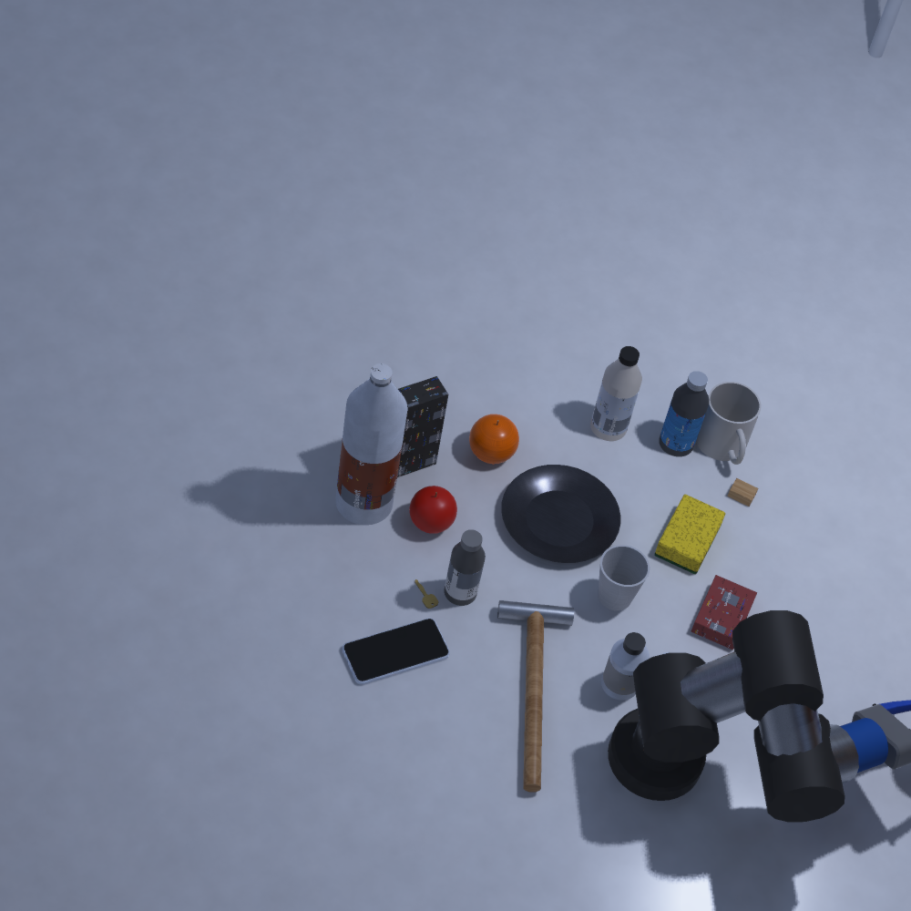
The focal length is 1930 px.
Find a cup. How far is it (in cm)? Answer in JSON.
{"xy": [621, 576], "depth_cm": 289.1}
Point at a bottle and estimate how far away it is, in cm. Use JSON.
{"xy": [685, 416], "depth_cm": 298.8}
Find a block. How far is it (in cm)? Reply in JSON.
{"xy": [742, 492], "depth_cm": 301.6}
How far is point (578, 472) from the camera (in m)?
3.003
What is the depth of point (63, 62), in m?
3.451
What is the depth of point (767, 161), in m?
3.506
